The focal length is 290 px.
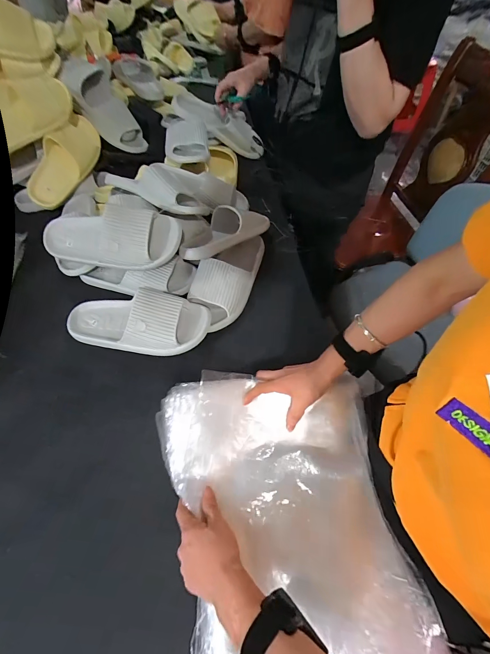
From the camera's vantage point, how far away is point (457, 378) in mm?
188

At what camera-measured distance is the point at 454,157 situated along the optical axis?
3.384 ft

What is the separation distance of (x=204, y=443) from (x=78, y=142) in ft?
2.88

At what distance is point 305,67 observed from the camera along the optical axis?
26.32 inches

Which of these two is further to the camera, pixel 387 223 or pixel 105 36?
pixel 105 36

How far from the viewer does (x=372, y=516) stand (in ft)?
1.23

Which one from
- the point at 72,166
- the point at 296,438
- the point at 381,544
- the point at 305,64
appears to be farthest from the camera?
the point at 72,166

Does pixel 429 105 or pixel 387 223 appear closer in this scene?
pixel 429 105

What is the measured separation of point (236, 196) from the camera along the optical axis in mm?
784

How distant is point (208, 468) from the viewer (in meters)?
0.42

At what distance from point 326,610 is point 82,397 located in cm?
49.6

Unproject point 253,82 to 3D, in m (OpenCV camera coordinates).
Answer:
(0.024, -0.727, 0.872)

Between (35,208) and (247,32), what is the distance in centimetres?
112.0

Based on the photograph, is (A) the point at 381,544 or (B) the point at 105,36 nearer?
(A) the point at 381,544

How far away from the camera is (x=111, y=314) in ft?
1.98

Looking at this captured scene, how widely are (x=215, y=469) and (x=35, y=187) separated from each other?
85.8 centimetres

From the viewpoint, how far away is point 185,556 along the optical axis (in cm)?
34.7

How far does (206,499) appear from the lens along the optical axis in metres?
0.40

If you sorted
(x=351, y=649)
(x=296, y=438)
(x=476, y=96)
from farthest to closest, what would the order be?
1. (x=476, y=96)
2. (x=296, y=438)
3. (x=351, y=649)

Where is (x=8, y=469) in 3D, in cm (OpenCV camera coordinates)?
(-39.1, 23.5, 48.4)

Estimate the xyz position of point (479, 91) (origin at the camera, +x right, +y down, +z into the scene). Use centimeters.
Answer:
(82.4, -82.4, 102.7)

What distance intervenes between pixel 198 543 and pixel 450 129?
5.113 feet

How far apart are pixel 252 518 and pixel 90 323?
46.9 centimetres
